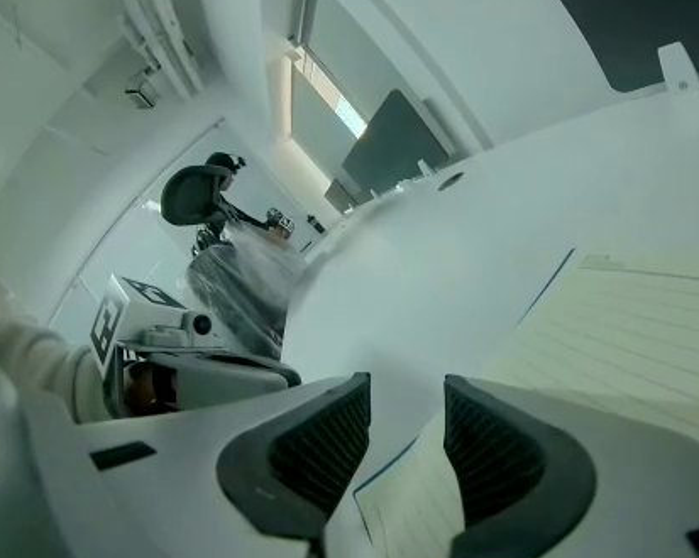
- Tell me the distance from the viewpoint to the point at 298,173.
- roughly 253.6 centimetres
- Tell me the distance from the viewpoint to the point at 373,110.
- roughly 111.1 centimetres
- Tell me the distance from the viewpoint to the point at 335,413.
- roughly 8.6 centimetres
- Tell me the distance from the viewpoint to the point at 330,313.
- roughly 44.8 centimetres
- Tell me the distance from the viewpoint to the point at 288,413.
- roughly 7.6 centimetres
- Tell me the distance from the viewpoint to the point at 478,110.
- roughly 48.8 centimetres
